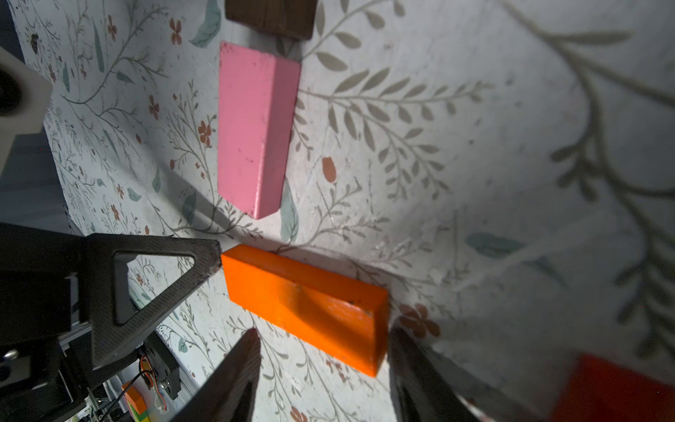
The camera sees the orange bar at (x=329, y=308) at a depth of 4 inches.
To reach the pink block at (x=258, y=78), the hand has to go left.
Per the wrist feed, pointing the jaws at the pink block at (x=258, y=78) needs a move up.
The lateral and vertical move bringing the gripper in line with the brown block at (x=277, y=16) is 1 inch to the left and 4 inches up.
The brown block at (x=277, y=16) lies ahead of the gripper tips, along the gripper axis, by 1 inch.
